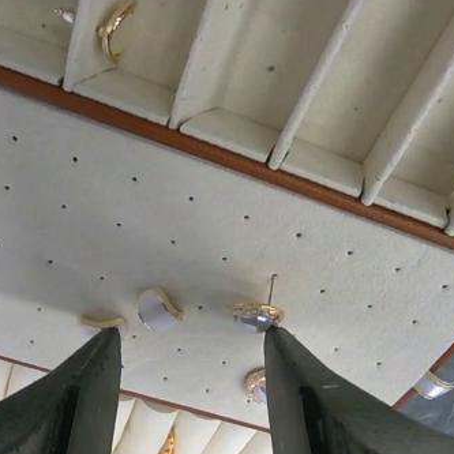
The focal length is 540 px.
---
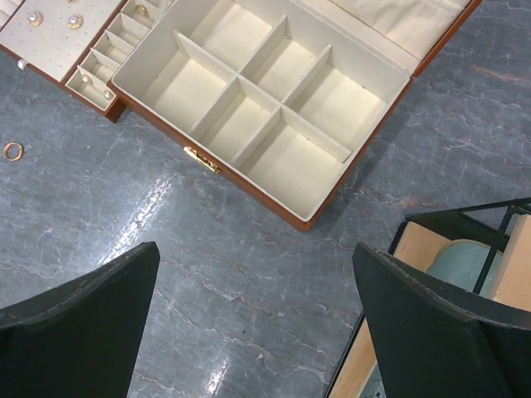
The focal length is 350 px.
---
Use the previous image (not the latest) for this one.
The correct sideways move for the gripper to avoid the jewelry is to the right.
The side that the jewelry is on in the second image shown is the left.
